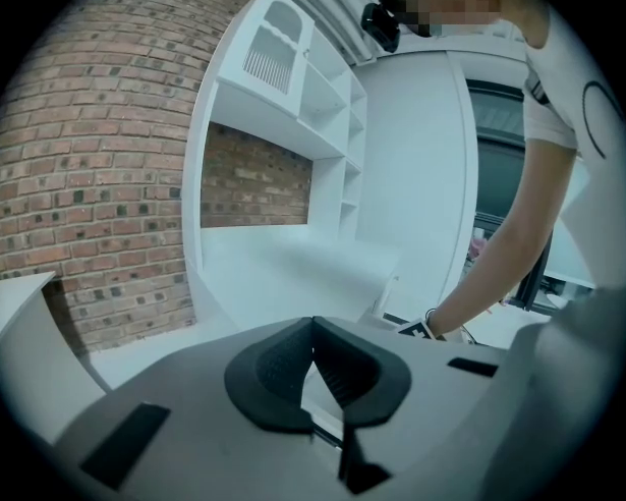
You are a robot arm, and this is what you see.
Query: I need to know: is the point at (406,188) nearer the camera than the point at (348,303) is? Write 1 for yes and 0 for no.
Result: 0
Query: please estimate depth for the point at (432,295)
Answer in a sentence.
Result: From the lens, the point at (432,295) is about 108.7 centimeters away.
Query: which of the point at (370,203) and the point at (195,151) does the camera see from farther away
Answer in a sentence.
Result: Between the point at (370,203) and the point at (195,151), the greater distance from the camera belongs to the point at (370,203).
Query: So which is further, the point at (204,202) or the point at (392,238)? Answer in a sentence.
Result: Ranking the point at (204,202) and the point at (392,238) by depth, the farther comes out as the point at (392,238).
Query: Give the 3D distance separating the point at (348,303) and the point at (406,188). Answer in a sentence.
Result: The point at (348,303) and the point at (406,188) sit about 121.3 centimeters from each other.
